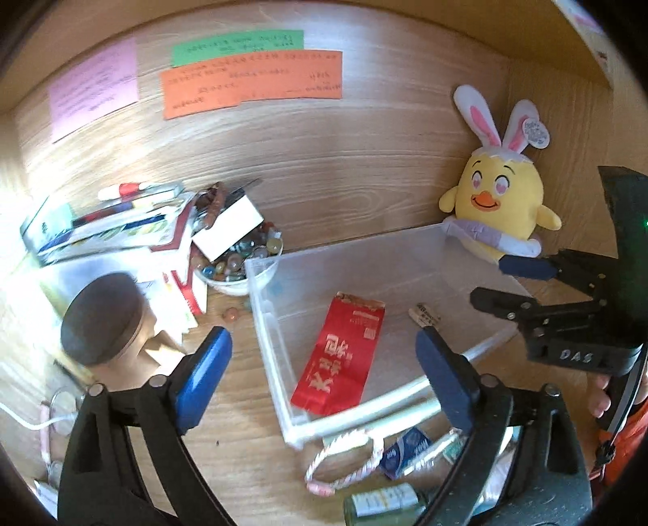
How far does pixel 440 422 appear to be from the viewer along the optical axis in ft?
0.576

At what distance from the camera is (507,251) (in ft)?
0.867

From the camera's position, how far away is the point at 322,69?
0.224 metres

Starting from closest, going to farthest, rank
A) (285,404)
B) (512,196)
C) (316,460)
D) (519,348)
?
1. (285,404)
2. (316,460)
3. (519,348)
4. (512,196)

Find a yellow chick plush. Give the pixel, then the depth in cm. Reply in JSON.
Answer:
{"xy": [498, 206], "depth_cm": 27.6}

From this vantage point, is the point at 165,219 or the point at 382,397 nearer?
the point at 382,397

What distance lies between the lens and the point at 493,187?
0.278 m

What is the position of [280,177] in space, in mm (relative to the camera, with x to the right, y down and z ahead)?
(-56, -107, 298)

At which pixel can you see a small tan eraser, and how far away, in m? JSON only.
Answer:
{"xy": [423, 314], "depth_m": 0.256}

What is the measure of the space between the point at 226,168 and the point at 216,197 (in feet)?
0.211

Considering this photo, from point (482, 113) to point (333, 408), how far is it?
421 millimetres

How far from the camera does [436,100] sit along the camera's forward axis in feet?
0.919

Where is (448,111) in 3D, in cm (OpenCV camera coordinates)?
(18.9, -23.2, 29.5)

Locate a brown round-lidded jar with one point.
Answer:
[105, 320]

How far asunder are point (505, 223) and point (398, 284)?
0.176 metres

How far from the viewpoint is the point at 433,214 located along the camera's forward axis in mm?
417

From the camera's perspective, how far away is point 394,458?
150mm

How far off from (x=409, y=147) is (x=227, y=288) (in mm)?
308

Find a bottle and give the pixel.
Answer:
(385, 502)

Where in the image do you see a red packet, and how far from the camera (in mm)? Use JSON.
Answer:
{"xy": [338, 356], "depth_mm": 214}

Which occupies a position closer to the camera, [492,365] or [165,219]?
[165,219]

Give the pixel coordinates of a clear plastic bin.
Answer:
(470, 356)

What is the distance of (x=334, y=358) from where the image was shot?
0.698ft
